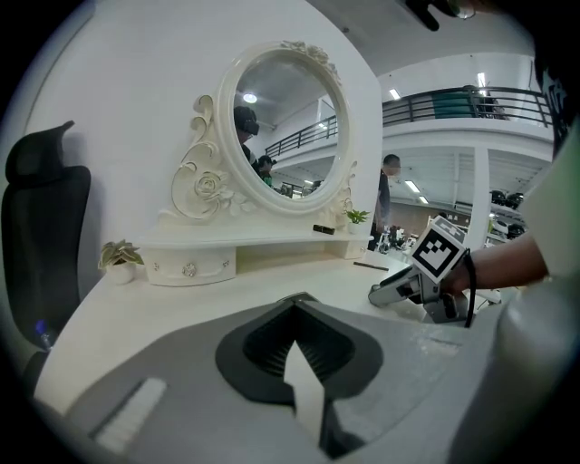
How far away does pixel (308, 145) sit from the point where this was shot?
362.8 cm
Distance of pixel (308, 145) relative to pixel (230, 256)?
434.1 cm
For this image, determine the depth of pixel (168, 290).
18.3 cm
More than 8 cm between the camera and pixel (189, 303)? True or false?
true
